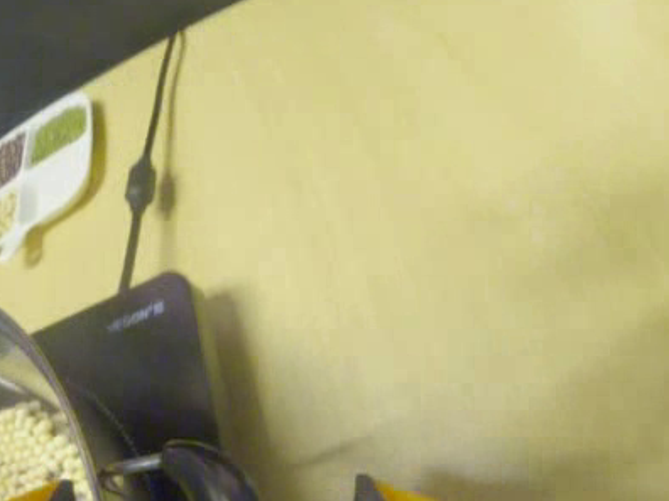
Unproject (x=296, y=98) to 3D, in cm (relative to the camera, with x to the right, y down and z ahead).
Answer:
(-2.3, -12.3, 37.3)

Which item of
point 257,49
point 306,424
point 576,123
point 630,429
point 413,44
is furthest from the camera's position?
point 257,49

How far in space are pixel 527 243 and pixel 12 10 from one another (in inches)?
17.48

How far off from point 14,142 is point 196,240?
0.271m

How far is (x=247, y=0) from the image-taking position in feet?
1.527

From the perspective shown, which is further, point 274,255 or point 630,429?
point 274,255

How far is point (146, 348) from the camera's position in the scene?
239mm

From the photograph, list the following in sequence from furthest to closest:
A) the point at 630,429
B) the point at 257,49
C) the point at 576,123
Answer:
1. the point at 257,49
2. the point at 576,123
3. the point at 630,429

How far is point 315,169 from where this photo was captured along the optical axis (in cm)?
33.4

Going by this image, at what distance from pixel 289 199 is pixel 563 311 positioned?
0.175 meters

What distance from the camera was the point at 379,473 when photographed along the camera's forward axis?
228 millimetres

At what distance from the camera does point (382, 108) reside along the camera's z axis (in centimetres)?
34.2

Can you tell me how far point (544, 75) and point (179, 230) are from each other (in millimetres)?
267

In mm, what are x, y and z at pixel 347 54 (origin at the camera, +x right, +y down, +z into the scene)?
(16, -166, 383)

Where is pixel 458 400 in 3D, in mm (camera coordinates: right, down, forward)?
(60, 76, 236)

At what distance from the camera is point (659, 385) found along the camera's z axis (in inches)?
8.11

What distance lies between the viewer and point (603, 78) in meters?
0.301

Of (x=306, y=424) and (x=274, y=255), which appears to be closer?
(x=306, y=424)

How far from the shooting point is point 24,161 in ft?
1.391

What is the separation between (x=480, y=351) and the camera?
0.244 metres

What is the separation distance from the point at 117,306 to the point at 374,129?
0.198 meters

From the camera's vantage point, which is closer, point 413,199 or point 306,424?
point 306,424

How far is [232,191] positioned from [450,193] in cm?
14.1
